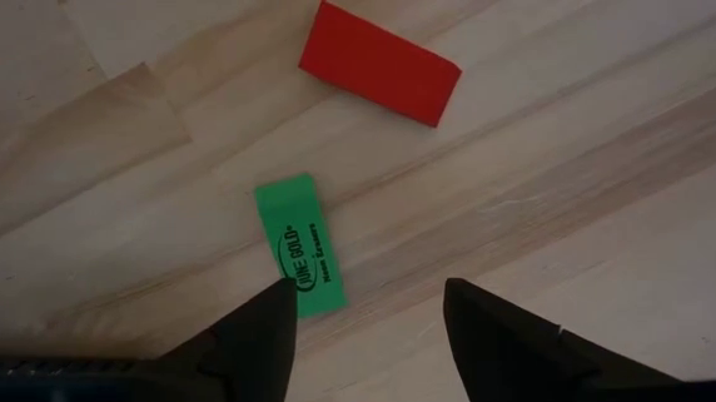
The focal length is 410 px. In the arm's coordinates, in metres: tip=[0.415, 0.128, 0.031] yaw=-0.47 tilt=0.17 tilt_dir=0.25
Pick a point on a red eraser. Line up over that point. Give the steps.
Red eraser: at (379, 63)
Going straight down, the gripper lands at: (353, 255)
Error right in the picture ≈ 0.006 m
Error up in the picture ≈ 0.065 m
Picture right, in the arm's axes = (cos(yaw), sin(yaw)) = (cos(-0.47), sin(-0.47)) = (0.892, -0.453)
Picture up, in the arm's axes = (-sin(yaw), cos(yaw)) = (0.453, 0.892)
Move = error right · picture right + error up · picture up = 0.006 · (0.892, -0.453) + 0.065 · (0.453, 0.892) = (0.035, 0.055) m
New position = tip + move = (0.415, 0.128) + (0.035, 0.055) = (0.450, 0.183) m
Length of the move = √(0.035² + 0.055²) = 0.065 m
Lined up before the move (within 0.02 m)? 0.065 ≥ 0.02, so no
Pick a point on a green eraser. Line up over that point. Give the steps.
Green eraser: at (299, 243)
Going straight down, the gripper lands at: (353, 255)
Error right in the picture ≈ -0.019 m
Error up in the picture ≈ 0.007 m
Picture right, in the arm's axes = (cos(yaw), sin(yaw)) = (cos(-0.47), sin(-0.47)) = (0.892, -0.453)
Picture up, in the arm's axes = (-sin(yaw), cos(yaw)) = (0.453, 0.892)
Move = error right · picture right + error up · picture up = -0.019 · (0.892, -0.453) + 0.007 · (0.453, 0.892) = (-0.014, 0.015) m
New position = tip + move = (0.415, 0.128) + (-0.014, 0.015) = (0.401, 0.143) m
Length of the move = √((-0.014)² + 0.015²) = 0.021 m
Lined up before the move (within 0.02 m)? 0.021 ≥ 0.02, so no
